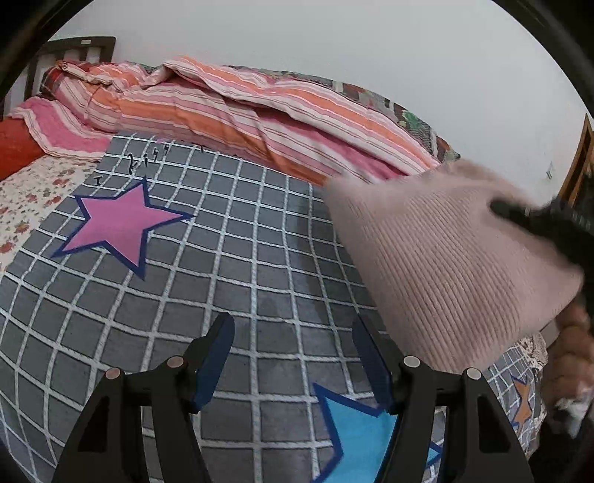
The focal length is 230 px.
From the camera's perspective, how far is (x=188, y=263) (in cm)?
21.7

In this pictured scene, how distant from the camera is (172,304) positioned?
176mm

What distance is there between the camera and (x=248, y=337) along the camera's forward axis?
183mm

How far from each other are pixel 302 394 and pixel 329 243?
9.33 inches

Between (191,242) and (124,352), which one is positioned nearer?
(124,352)

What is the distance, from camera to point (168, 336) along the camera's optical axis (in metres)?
0.151

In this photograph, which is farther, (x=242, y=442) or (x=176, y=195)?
(x=176, y=195)

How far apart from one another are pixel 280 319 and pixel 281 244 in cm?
12.2

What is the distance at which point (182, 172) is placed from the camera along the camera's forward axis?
308 millimetres

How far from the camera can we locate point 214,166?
1.068ft

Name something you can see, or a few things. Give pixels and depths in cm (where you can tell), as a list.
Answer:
- pink star (118,222): 21.1 cm
- red pillow (15,149)
- grey checked blanket (230,260): 24.5 cm
- blue star (356,427): 14.8 cm

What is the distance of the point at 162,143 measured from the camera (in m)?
0.299

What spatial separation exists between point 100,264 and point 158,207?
0.385 feet

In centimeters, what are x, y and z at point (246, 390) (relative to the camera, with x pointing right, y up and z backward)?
(-3.5, -9.8, -14.7)

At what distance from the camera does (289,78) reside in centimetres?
38.2

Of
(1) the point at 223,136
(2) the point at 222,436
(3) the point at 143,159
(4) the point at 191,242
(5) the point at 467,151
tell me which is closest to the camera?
(2) the point at 222,436

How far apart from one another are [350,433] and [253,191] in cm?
33.4

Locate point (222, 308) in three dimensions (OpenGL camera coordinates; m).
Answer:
(-0.064, -0.045, -0.194)
